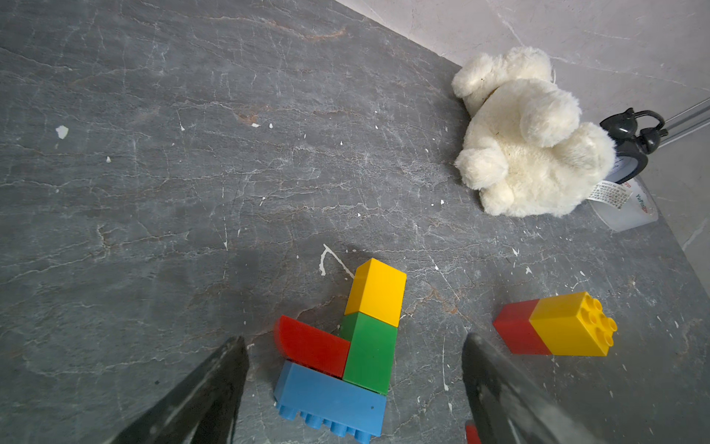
Is the green brick located at (371,335) to the left of the parallel jaws?
a. No
b. Yes
a
Which sideways direction is away from the blue brick located at (336,404) for the gripper, left or right?
a. right
b. left
a
Considering only vertical motion in the image, which direction moves the gripper away from the blue brick located at (336,404)?
a. up
b. down
a
Please state whether the green brick located at (371,335) is down or up from the blue brick located at (336,404) in the image frame.
a. up
b. down
a
